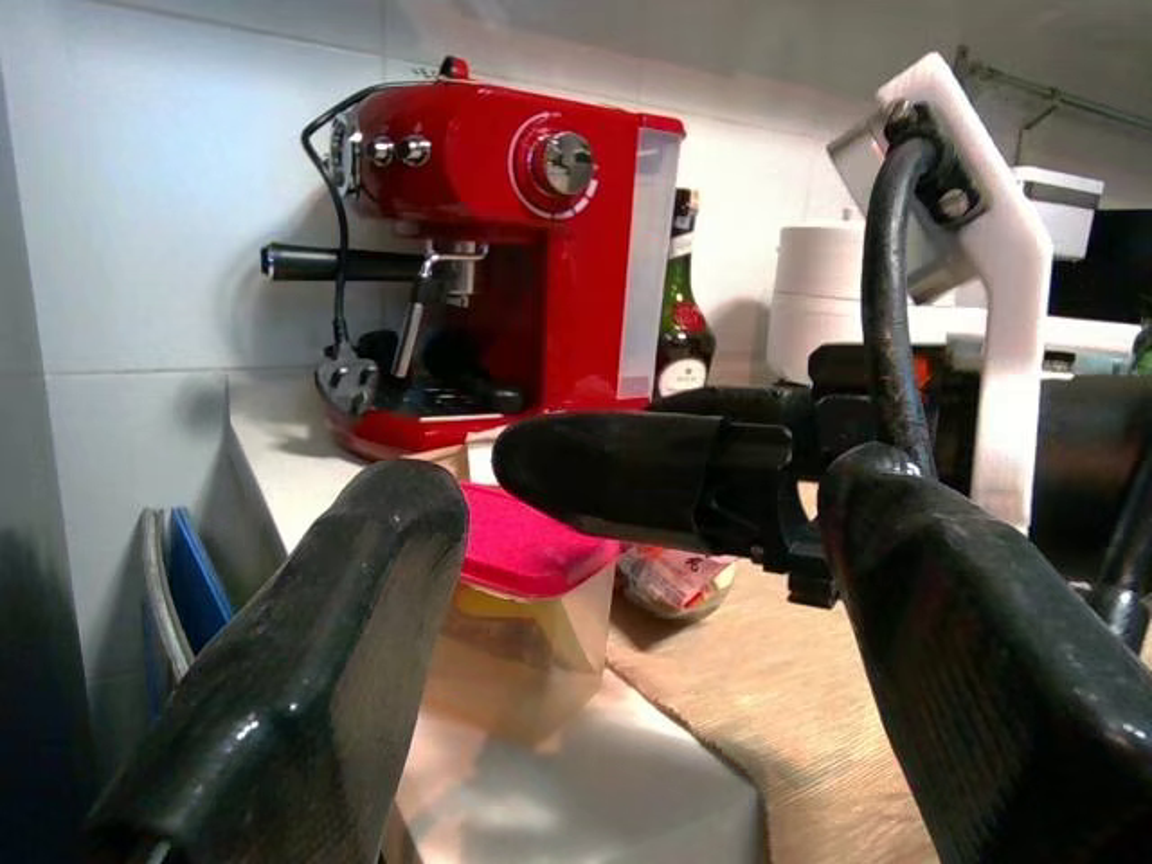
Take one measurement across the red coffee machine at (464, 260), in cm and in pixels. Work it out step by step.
Physical size ≈ 25.2 cm
Opposite edges: (441, 445), (487, 84)
Size in the image = √((487 − 441)² + (445 − 84)²) = 364 px
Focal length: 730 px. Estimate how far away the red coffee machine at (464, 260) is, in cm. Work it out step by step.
Depth = focal length × physical size ÷ size in the image = 730 × 25.2 ÷ 364 = 50.5 cm
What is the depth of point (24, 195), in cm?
54.7
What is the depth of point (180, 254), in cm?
61.3
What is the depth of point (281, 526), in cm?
42.6
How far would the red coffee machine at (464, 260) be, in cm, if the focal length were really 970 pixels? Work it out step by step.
Depth = focal length × physical size ÷ size in the image = 970 × 25.2 ÷ 364 = 67.2 cm
